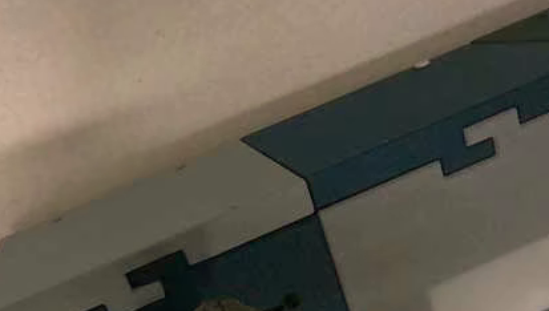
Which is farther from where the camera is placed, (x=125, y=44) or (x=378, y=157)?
(x=125, y=44)

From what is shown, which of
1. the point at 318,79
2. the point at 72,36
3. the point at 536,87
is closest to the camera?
the point at 536,87

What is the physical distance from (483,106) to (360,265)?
53 millimetres

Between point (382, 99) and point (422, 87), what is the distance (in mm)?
13

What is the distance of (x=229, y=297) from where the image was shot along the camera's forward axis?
0.153 metres

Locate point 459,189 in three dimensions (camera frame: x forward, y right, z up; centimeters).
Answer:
(17.0, 5.0, -1.0)

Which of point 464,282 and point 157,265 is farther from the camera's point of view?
point 464,282

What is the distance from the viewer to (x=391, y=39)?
0.249 meters

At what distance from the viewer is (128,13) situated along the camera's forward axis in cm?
21.6

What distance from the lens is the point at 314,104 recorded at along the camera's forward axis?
243 mm

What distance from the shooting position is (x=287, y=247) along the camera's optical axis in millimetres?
156

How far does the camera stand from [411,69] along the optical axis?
236mm

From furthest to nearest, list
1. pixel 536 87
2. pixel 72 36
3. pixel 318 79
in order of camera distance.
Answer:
pixel 318 79
pixel 72 36
pixel 536 87

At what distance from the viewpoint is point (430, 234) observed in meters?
0.169

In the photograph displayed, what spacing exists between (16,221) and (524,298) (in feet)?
0.590

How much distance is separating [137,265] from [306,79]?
0.122m

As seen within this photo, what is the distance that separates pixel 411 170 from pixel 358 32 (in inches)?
3.78

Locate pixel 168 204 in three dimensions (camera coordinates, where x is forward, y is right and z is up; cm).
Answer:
(17.3, -3.3, -1.5)

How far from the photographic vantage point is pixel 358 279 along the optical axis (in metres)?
0.165

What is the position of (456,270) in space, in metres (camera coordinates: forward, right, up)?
(0.175, 0.052, -0.034)

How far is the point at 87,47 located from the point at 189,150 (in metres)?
0.056

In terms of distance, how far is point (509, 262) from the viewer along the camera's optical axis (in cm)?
18.0
